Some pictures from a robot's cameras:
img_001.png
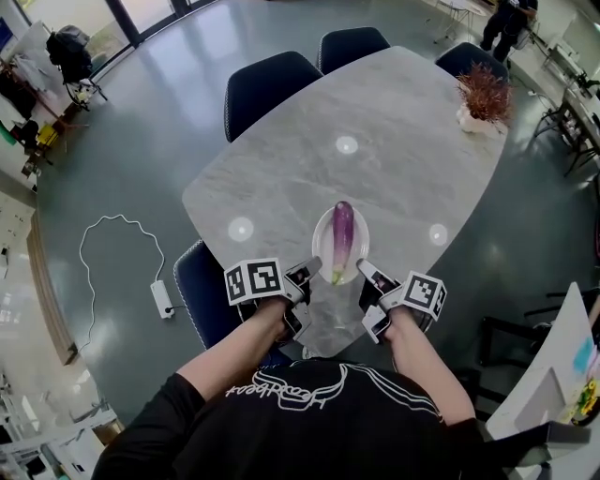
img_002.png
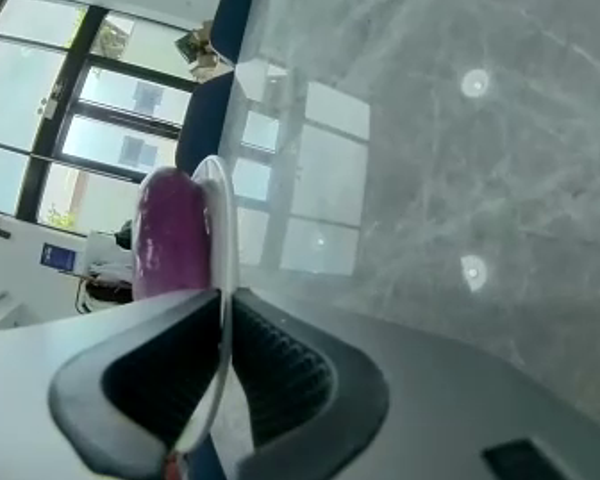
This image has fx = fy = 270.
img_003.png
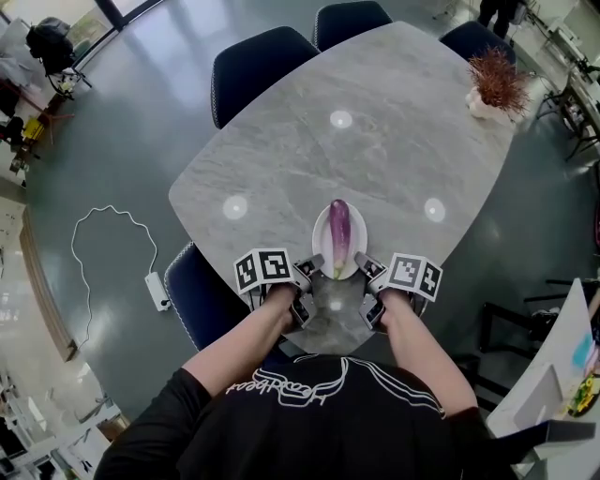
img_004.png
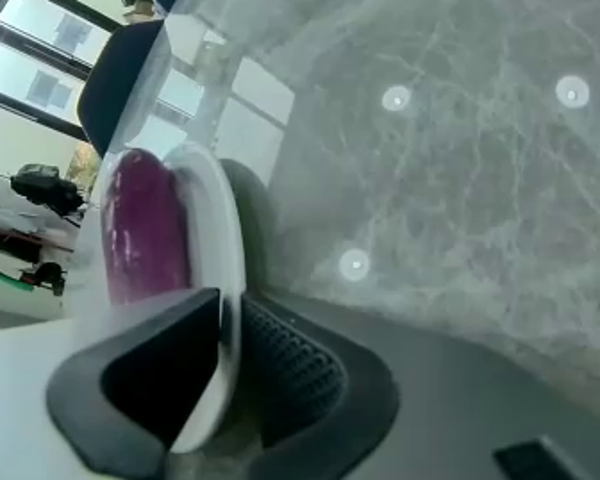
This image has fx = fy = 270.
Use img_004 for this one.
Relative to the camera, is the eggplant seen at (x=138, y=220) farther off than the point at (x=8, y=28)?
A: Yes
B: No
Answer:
B: No
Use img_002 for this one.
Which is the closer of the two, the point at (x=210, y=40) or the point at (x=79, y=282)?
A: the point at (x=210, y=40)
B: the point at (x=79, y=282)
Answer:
A: the point at (x=210, y=40)
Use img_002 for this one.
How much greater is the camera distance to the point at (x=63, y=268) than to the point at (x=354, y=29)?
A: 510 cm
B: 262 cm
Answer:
B: 262 cm
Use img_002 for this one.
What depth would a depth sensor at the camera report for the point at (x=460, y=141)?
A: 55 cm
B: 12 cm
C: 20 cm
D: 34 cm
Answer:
B: 12 cm
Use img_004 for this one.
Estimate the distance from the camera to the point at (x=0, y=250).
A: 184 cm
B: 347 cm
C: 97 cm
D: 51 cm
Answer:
A: 184 cm
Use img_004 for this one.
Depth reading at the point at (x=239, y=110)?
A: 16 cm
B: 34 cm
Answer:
A: 16 cm
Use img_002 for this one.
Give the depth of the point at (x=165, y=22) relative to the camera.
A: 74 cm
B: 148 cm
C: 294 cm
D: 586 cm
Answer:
C: 294 cm
